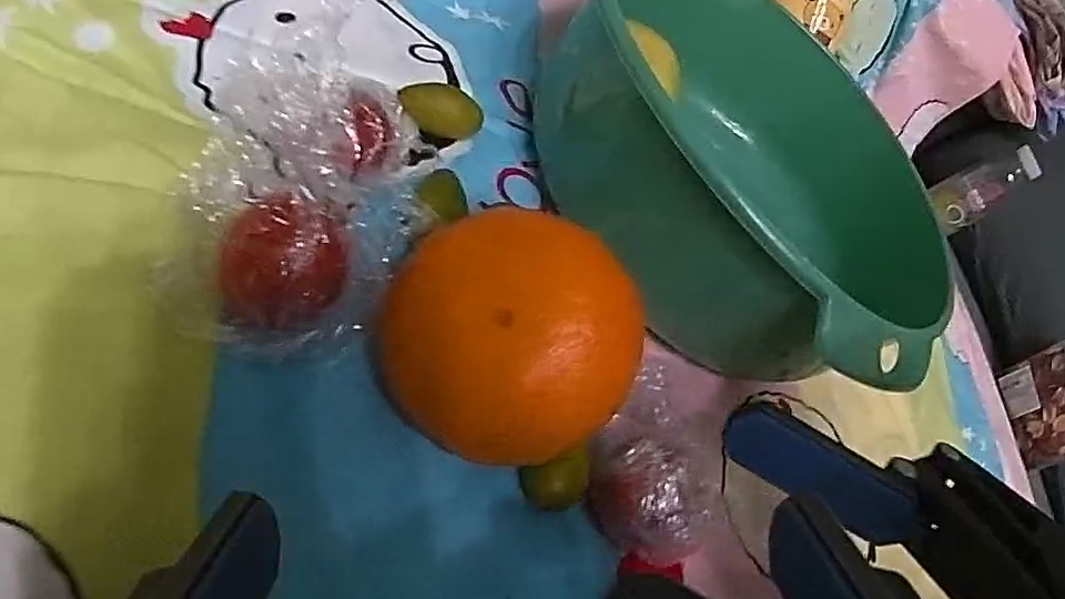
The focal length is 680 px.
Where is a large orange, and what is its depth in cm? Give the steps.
Location: (508, 345)
Opposite edges: (438, 443), (584, 229)
Span in pixels = √((584 − 438)² + (443 − 229)²) = 259 px
Real span ≈ 6.2 cm
Depth = focal length × real span ÷ span in pixels = 680 × 6.2 ÷ 259 = 16.3 cm
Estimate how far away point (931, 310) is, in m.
0.249
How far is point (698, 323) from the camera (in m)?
0.224
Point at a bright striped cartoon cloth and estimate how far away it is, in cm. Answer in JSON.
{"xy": [9, 124], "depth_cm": 13.6}
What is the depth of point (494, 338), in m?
0.148
